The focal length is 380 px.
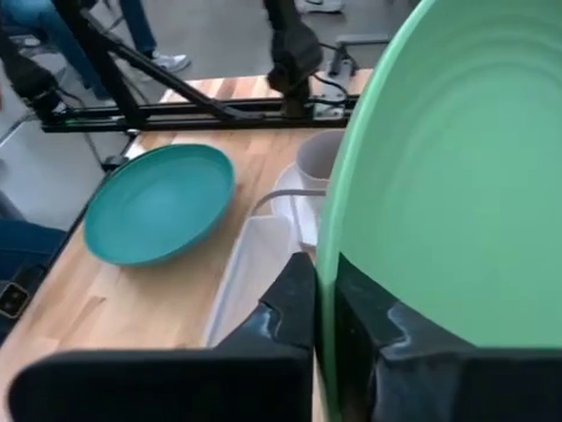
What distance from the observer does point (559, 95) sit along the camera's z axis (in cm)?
15.5

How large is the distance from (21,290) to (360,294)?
0.669m

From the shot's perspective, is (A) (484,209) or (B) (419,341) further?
(A) (484,209)

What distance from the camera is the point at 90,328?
0.555 meters

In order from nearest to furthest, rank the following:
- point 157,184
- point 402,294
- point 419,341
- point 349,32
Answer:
point 419,341 < point 402,294 < point 157,184 < point 349,32

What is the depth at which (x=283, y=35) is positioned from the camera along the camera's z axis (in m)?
0.606

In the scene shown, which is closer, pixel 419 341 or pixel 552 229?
pixel 419 341

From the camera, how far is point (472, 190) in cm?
14.7

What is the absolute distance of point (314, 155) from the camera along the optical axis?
0.578 metres

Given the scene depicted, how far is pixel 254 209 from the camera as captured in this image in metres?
0.625

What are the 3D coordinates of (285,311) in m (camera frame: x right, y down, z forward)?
(0.001, 0.018, 0.071)

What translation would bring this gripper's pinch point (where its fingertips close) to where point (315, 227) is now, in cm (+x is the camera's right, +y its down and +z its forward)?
(4.2, 0.7, 46.8)

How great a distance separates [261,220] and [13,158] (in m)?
2.280

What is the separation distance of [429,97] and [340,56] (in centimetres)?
73.0

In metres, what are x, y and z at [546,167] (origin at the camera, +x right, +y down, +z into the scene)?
(0.108, -0.018, 0.156)

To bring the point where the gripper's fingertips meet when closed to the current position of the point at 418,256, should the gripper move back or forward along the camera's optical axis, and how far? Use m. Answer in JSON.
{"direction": "forward", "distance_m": 0.030}

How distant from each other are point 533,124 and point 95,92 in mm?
2541

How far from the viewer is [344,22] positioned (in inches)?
101.46

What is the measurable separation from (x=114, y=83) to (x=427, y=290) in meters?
0.800

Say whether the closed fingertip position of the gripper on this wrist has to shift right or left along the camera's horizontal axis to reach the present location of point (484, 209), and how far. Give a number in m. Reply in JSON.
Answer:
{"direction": "right", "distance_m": 0.069}

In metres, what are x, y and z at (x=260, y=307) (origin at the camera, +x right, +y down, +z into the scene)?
(-0.004, 0.018, 0.073)

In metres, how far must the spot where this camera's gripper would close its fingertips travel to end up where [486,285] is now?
0.083

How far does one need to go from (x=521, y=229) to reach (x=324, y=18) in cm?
286.2

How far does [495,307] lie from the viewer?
151 millimetres

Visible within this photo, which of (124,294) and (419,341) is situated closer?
(419,341)

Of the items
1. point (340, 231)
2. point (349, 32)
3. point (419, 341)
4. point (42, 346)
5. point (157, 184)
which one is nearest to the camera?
point (419, 341)

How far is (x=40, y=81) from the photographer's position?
85.0cm
